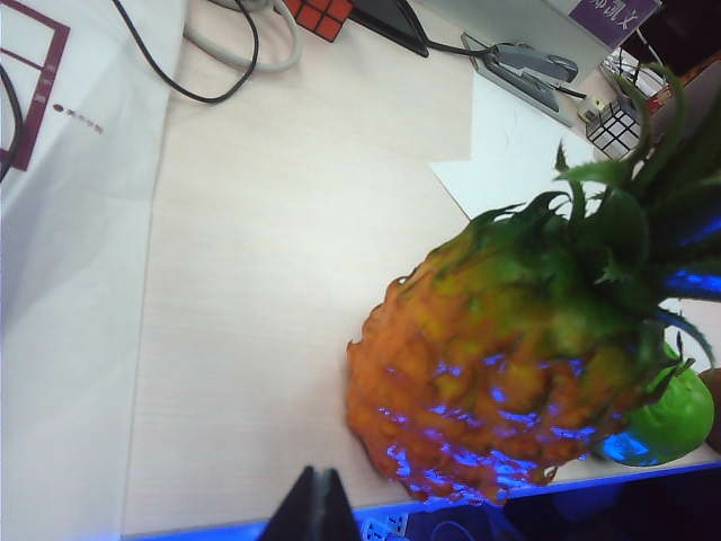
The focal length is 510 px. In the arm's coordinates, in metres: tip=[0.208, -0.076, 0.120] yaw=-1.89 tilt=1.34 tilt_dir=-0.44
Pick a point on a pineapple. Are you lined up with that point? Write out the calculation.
Pineapple: pixel (504, 357)
Spot straight below the gripper: below the picture
Error right in the picture ≈ 0.066 m
Error up in the picture ≈ 0.060 m
Picture right, in the arm's axes = (cos(yaw), sin(yaw)) = (cos(-1.89), sin(-1.89)) = (-0.314, -0.949)
Picture up, in the arm's axes = (-sin(yaw), cos(yaw)) = (0.949, -0.314)
Move = error right × picture right + error up × picture up = 0.066 × (-0.314, -0.949) + 0.060 × (0.949, -0.314) = (0.036, -0.081) m
Goal = tip + move = (0.208, -0.076) + (0.036, -0.081) = (0.244, -0.157) m
Distance to move = √(0.036² + (-0.081)²) = 0.089 m
Lined up (within 0.02 m)? 0.089 ≥ 0.02, so no
